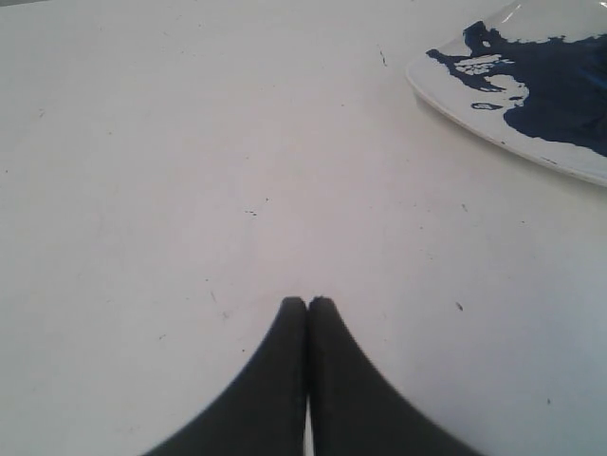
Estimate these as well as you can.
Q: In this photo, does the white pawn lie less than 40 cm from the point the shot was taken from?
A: I can't tell, because I don't see any white pawn.
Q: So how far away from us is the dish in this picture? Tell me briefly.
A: About 29.8 cm from the camera.
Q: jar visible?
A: No
